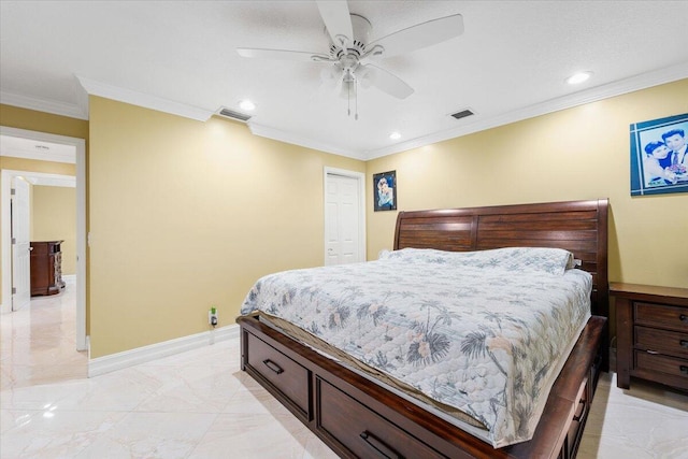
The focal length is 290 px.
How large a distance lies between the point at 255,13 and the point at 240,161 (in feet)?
6.48

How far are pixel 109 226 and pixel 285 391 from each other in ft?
7.22

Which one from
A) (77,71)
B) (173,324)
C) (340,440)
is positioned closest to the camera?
(340,440)

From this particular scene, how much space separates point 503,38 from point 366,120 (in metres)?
1.75

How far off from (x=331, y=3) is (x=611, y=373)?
3.56 metres

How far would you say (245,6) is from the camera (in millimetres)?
1746

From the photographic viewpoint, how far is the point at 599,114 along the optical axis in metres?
2.80

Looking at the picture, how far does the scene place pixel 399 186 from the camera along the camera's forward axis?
4.55m

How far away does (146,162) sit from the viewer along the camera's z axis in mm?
2889

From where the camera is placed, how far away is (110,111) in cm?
268

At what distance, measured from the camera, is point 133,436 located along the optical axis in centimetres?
179

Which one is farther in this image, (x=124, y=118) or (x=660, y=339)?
(x=124, y=118)

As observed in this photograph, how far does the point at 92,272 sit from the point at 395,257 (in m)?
3.12

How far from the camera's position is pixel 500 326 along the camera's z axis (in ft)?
3.92

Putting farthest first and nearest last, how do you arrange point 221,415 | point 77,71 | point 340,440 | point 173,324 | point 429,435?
point 173,324, point 77,71, point 221,415, point 340,440, point 429,435

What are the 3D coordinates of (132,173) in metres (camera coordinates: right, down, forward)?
(-2.04, -0.54, 2.81)

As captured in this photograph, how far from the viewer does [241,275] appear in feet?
11.7

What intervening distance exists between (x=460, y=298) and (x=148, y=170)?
10.0ft

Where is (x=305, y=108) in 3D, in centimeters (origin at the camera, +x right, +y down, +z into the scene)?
(-42, -134, 320)

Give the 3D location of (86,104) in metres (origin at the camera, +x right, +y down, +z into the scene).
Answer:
(-2.49, -1.21, 2.81)

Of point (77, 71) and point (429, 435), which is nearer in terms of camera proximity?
point (429, 435)

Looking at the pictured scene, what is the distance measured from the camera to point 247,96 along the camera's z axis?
2908mm

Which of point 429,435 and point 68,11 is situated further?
point 68,11
